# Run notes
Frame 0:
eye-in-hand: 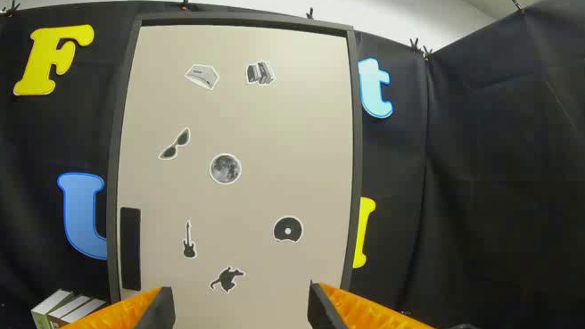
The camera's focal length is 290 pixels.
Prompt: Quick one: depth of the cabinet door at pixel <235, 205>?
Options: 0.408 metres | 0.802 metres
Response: 0.408 metres

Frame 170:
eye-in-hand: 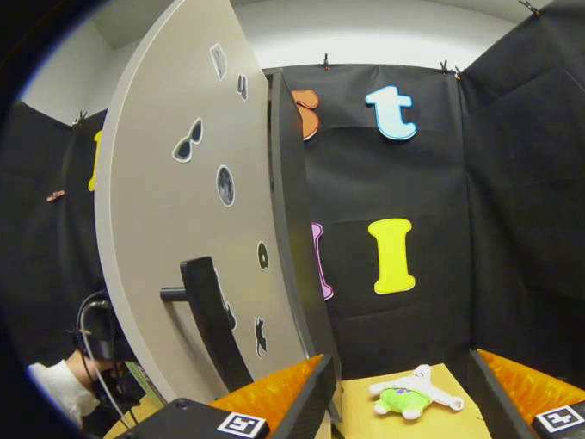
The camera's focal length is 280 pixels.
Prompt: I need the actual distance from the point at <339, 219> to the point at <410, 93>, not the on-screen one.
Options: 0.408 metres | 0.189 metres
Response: 0.408 metres

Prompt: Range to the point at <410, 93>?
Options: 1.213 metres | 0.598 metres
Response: 0.598 metres

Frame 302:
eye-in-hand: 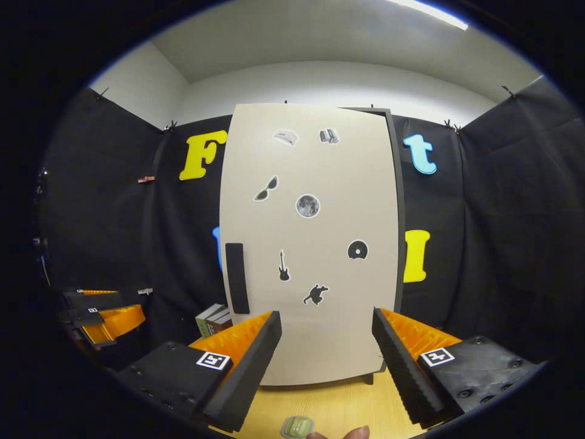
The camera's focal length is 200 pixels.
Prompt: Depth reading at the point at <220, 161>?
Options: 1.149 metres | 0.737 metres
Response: 0.737 metres

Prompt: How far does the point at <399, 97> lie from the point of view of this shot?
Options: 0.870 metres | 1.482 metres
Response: 0.870 metres

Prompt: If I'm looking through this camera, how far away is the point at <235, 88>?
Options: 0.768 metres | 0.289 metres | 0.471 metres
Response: 0.768 metres

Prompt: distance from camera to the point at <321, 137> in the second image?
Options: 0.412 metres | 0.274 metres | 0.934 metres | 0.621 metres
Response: 0.621 metres

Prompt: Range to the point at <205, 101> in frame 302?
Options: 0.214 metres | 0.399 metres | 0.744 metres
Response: 0.744 metres

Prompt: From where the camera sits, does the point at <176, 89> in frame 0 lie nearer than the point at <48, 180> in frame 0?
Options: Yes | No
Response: Yes

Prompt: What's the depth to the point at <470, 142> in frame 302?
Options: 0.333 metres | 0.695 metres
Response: 0.695 metres

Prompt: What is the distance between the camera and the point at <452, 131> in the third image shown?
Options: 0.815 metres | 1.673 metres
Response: 0.815 metres

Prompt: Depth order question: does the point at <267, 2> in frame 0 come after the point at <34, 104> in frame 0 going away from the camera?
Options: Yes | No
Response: Yes

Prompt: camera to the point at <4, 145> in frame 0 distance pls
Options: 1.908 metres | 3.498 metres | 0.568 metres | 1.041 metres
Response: 0.568 metres

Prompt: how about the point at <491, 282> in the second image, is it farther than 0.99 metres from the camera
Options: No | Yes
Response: No

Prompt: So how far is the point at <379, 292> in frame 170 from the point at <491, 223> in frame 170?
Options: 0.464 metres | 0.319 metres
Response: 0.319 metres

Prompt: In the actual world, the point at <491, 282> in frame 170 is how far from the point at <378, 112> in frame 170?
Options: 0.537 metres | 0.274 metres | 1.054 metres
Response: 0.537 metres

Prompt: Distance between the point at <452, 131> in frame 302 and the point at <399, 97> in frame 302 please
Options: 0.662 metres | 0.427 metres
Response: 0.427 metres

